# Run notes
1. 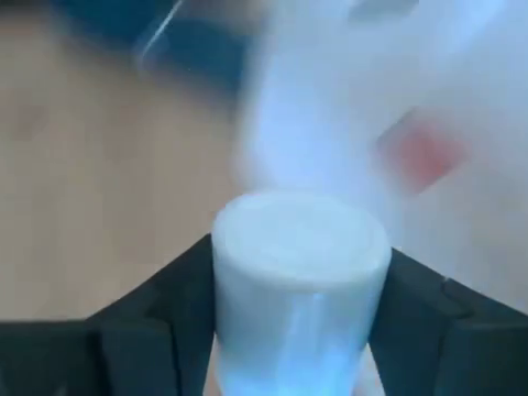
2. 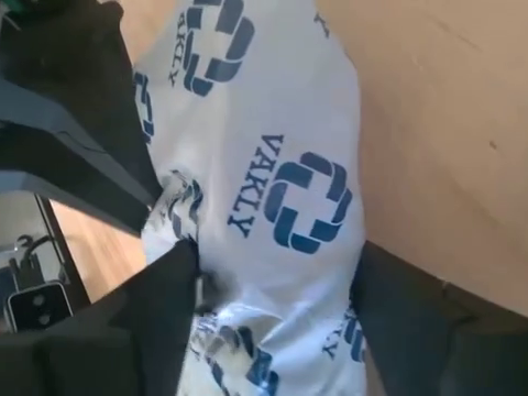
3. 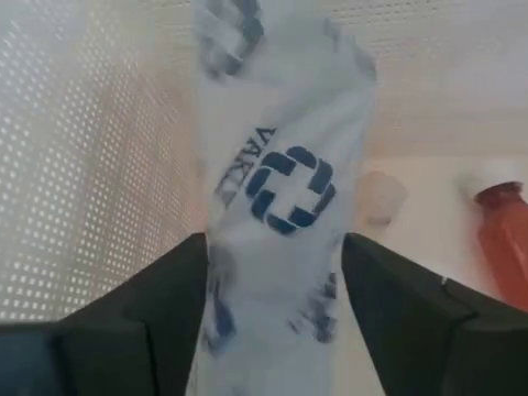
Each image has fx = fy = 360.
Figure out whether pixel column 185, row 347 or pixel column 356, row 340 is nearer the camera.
Pixel column 185, row 347

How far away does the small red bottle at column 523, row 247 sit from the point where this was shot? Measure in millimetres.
~233 mm

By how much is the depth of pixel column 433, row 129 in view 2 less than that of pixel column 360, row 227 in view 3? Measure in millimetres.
141 mm

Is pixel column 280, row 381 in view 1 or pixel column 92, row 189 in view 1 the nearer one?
Pixel column 280, row 381 in view 1

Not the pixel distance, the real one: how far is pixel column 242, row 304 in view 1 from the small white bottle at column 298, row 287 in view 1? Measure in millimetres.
~13 mm

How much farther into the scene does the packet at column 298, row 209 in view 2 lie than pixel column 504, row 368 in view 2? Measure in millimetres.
~41 mm

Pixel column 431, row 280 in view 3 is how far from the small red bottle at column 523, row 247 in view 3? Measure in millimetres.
~199 mm

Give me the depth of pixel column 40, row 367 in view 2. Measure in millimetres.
~33 mm

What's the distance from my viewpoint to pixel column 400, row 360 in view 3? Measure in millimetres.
~78 mm

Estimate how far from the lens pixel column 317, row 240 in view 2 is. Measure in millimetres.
~94 mm

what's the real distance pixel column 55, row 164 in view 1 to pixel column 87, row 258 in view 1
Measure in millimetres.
~113 mm

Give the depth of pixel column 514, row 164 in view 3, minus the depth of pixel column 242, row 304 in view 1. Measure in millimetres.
180 mm

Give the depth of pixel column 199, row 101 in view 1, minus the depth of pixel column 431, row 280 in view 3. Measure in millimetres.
366 mm

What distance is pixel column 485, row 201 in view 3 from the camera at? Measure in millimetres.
~250 mm

